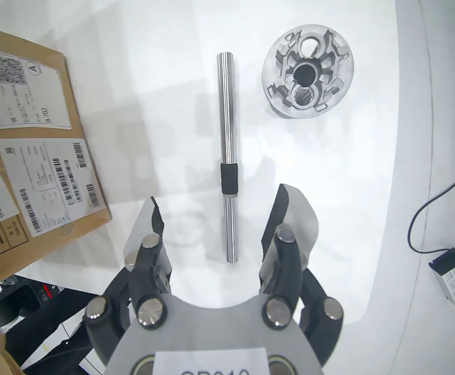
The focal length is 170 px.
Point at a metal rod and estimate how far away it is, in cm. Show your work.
Location: (228, 141)
Endpoints: (225, 52), (232, 263)
Size in the image = √((232 - 225)² + (263 - 52)²) = 211 px
True size ≈ 22.7 cm
Depth = focal length × true size / size in the image = 170 × 22.7 / 211 = 18.3 cm
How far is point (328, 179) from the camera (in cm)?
17.9
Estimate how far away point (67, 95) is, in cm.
21.0
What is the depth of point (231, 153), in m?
0.182
